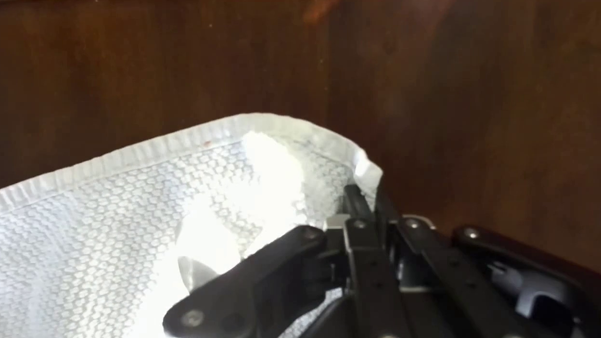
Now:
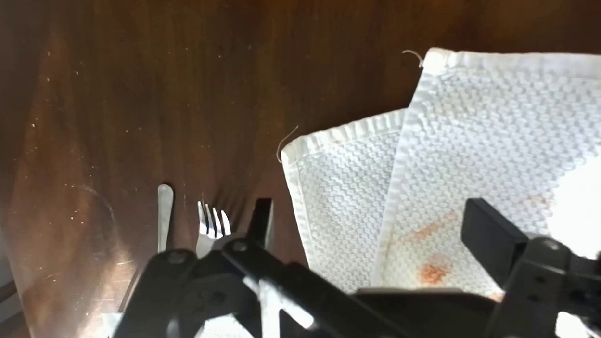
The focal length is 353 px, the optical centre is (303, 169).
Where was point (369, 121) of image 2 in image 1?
[10, 191]
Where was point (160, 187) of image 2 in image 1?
out of view
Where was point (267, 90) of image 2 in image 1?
out of view
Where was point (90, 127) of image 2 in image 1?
out of view
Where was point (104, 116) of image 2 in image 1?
out of view
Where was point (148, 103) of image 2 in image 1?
out of view
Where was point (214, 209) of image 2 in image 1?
out of view
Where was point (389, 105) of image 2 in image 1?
[31, 172]
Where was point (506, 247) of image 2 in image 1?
on the gripper
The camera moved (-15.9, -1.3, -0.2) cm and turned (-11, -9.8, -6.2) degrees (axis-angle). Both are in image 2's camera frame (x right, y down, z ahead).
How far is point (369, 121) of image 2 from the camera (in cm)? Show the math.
Match in image 1: (10, 191)
Lens distortion: small
Corrected for the turn = (10, 191) rotated by (11, 9.8, 6.2) degrees = (100, 99)
Shift in x = 100 - 369 = -269 px
Pixels from centre = 100 - 303 = -203 px
Depth = (focal length × move right - pixels from centre × move ahead) / shift = (353 × (-15.9) - (-203) × (-0.2)) / (-269) = (-5612.7 - 40.6) / (-269) = -5653.3 / (-269) = 21.0 cm
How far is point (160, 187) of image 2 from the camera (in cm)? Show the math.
Match in image 1: out of view, so can't triangulate
Depth ≈ 27.3 cm
